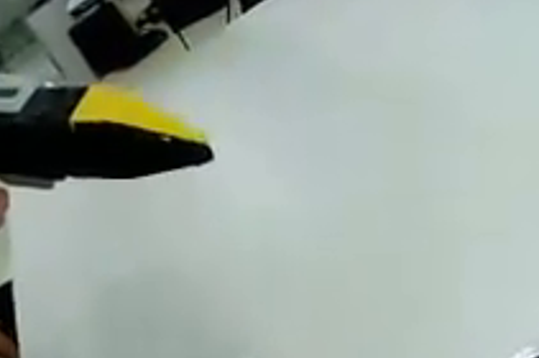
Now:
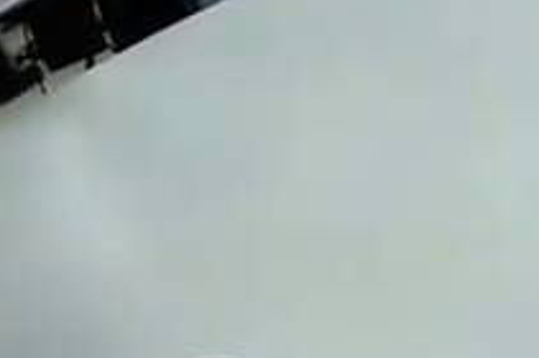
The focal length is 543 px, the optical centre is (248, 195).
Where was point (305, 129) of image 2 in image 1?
[534, 49]
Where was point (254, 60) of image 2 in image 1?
out of view
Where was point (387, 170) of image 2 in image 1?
out of view
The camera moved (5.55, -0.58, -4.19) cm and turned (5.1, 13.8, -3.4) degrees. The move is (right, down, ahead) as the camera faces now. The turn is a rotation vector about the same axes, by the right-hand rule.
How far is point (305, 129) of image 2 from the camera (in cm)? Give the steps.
Match in image 1: (534, 49)
Lens distortion: too large to triangulate
Estimated depth ≈ 32.9 cm
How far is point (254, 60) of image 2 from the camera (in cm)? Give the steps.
Match in image 1: out of view, so can't triangulate
Estimated depth ≈ 45.8 cm
